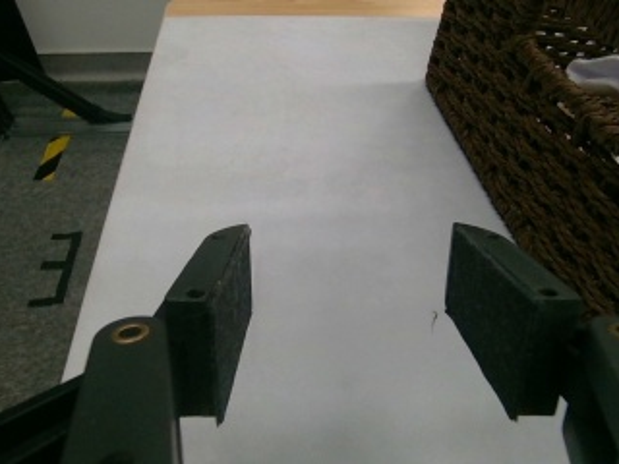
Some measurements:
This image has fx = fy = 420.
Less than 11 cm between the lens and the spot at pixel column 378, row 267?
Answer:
no
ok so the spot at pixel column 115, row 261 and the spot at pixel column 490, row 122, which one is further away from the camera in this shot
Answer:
I'd go with the spot at pixel column 490, row 122.
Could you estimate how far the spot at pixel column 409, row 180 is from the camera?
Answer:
It's about 24.1 cm away.
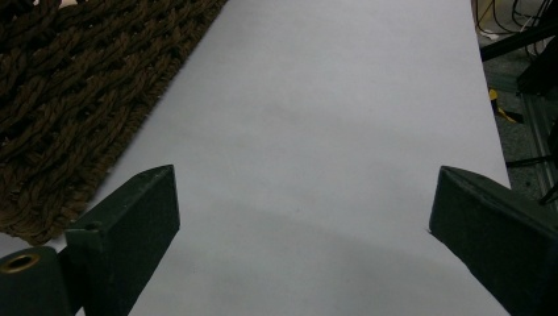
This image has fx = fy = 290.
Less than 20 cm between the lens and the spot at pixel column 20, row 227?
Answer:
yes
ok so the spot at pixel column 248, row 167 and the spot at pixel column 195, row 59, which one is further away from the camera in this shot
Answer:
I'd go with the spot at pixel column 195, row 59.
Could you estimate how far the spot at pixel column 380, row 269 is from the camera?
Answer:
It's about 11.5 cm away.
